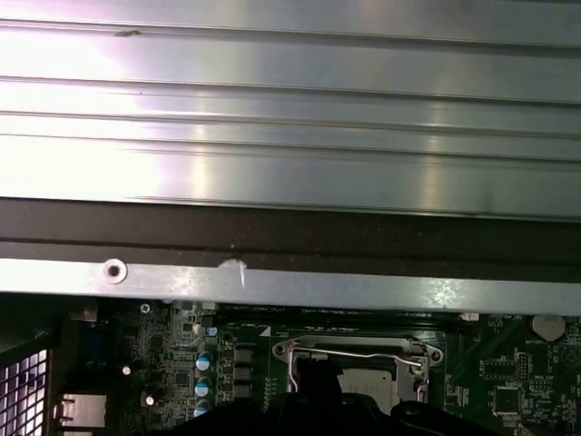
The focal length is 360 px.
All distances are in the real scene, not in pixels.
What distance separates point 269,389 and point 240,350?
3.1 cm

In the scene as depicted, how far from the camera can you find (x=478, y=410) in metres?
0.216

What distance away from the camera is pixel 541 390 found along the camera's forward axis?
0.713ft

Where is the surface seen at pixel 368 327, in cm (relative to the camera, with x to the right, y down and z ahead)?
(4.7, 6.3, 21.6)

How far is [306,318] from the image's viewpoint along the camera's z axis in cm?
21.6

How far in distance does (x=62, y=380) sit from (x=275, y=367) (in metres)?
0.115

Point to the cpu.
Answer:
[368,388]

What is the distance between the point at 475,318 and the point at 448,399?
0.056 m

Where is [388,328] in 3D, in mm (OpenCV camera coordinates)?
(59, 63, 215)

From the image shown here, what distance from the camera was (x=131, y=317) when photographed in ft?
0.708

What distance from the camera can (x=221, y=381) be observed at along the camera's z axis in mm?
215

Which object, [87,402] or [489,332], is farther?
[489,332]

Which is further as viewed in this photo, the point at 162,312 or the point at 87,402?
the point at 162,312

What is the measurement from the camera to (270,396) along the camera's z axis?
215 millimetres

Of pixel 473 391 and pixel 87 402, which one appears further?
pixel 473 391

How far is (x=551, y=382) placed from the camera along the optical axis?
0.218 m

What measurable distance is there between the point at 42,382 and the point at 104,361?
0.129ft

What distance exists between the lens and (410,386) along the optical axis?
0.209 meters
